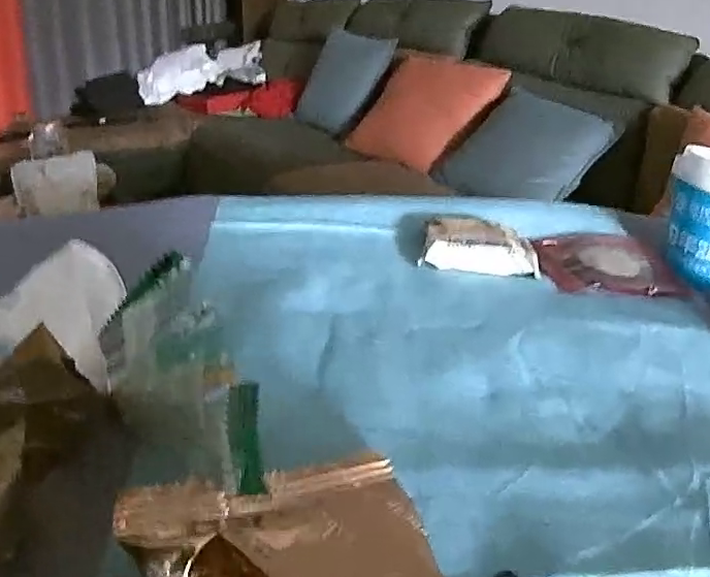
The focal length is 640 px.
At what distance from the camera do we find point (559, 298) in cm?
30.3

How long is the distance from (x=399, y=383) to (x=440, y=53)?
80.14 inches

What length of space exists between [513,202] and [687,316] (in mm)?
147

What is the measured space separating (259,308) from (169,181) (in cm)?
219.9

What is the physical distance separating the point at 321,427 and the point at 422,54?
2.00 meters

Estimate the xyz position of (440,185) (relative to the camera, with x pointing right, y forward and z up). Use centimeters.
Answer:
(22.3, 165.7, 27.7)

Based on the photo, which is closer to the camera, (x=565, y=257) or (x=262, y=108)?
(x=565, y=257)

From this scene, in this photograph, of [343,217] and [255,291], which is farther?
[343,217]

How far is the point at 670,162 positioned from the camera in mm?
1315

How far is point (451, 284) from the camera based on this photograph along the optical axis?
310 mm

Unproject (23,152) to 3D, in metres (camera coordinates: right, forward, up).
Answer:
(-1.186, 2.077, 0.558)

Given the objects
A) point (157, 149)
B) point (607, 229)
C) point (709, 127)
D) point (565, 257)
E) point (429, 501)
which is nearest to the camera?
point (429, 501)

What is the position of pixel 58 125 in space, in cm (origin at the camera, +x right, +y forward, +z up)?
(-86.5, 172.6, 53.1)

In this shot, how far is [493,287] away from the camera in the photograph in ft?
1.02

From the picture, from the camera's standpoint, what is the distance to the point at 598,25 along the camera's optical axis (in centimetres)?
162.0

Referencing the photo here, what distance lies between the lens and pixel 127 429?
0.20m

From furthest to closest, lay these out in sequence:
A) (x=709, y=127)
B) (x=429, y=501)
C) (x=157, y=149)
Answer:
1. (x=157, y=149)
2. (x=709, y=127)
3. (x=429, y=501)

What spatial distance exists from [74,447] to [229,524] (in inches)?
3.73

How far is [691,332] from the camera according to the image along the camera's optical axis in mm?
278

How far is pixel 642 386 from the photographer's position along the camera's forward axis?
23.6cm

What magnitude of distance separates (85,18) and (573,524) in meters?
3.93

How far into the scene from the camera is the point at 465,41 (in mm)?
2037
